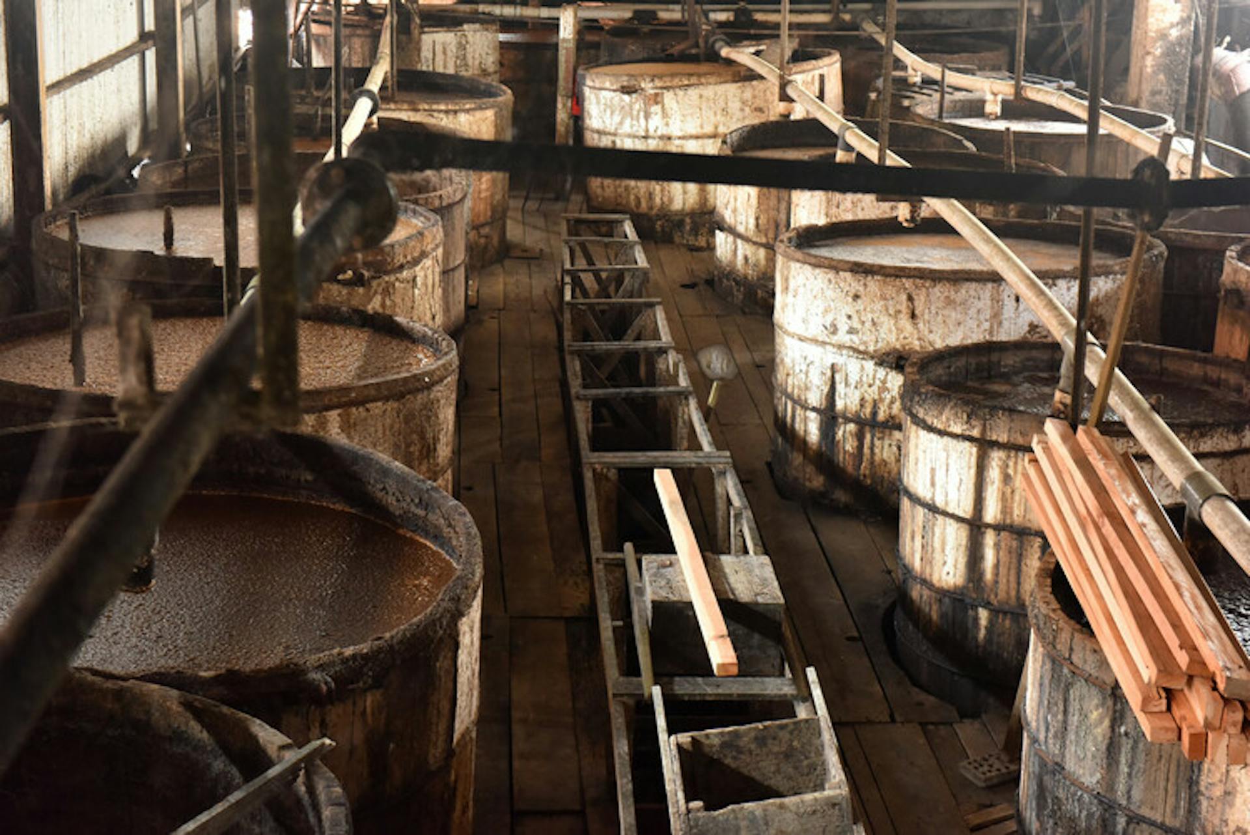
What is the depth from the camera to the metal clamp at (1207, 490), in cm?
397.7
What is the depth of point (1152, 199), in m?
2.553
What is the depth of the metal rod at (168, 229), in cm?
609.8
